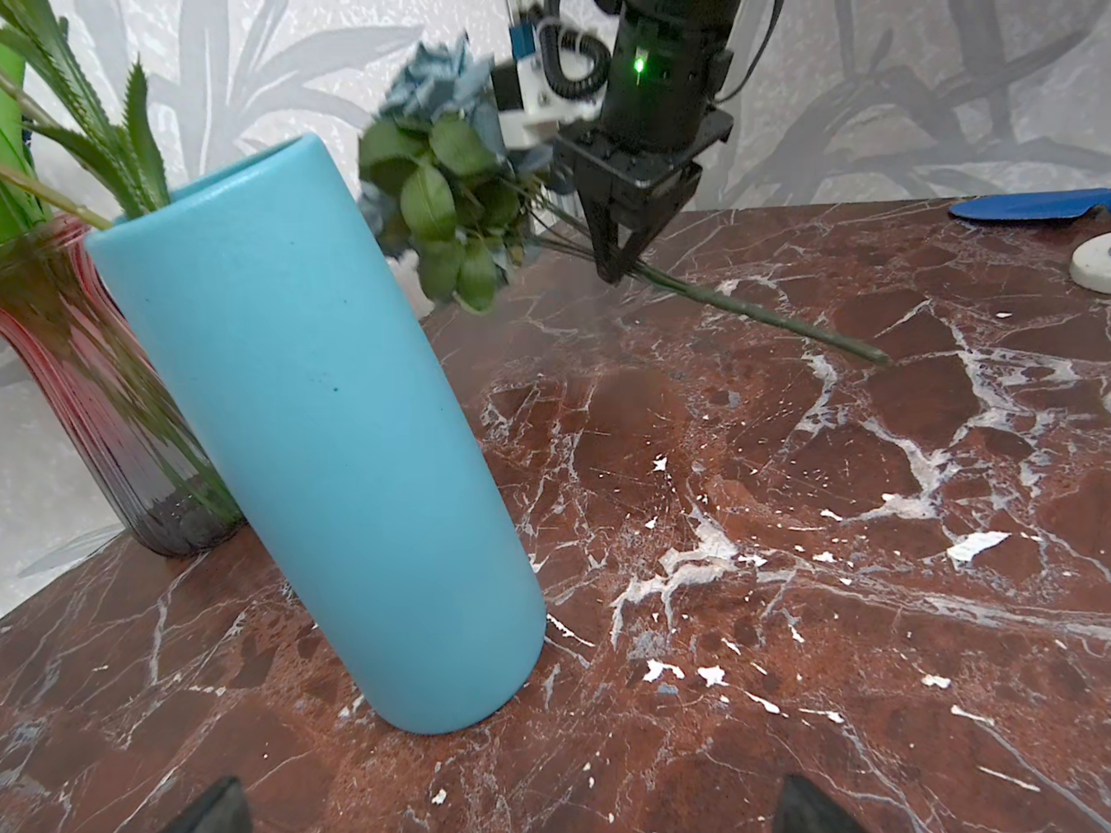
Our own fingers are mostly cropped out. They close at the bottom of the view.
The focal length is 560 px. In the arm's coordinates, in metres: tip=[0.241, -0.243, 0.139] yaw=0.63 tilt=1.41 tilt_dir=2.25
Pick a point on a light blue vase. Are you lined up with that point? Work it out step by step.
Light blue vase: at (253, 286)
Going straight down, the gripper lands: below the picture
Offset right in the picture ~ -0.051 m
Offset up in the picture ~ 0.105 m
Picture right, in the arm's axes = (cos(yaw), sin(yaw)) = (cos(0.63), sin(0.63)) = (0.808, 0.589)
Picture up, in the arm's axes = (-sin(yaw), cos(yaw)) = (-0.589, 0.808)
Move = offset right * picture right + offset up * picture up = -0.051 * (0.808, 0.589) + 0.105 * (-0.589, 0.808) = (-0.103, 0.055) m
Target = tip + move = (0.241, -0.243) + (-0.103, 0.055) = (0.138, -0.188) m
Distance to move = sqrt((-0.103)**2 + 0.055**2) = 0.117 m
Lined up (within 0.02 m)? 0.117 >= 0.02, so no
